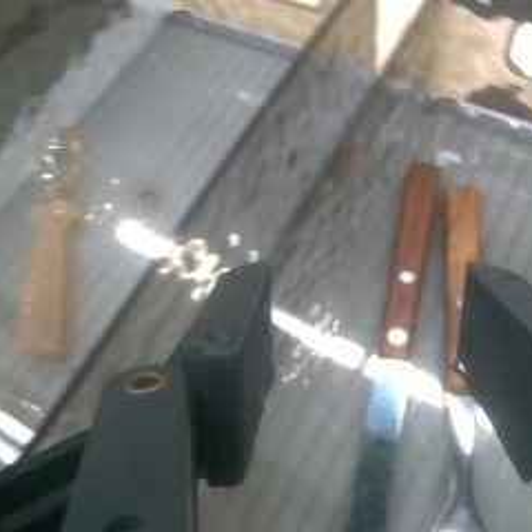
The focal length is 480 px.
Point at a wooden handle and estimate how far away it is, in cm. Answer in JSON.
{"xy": [415, 218], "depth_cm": 22.3}
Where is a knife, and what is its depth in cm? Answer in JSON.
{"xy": [386, 364], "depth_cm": 20.7}
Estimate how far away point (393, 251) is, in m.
0.232
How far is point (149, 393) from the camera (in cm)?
6.6
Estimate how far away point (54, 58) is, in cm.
26.2
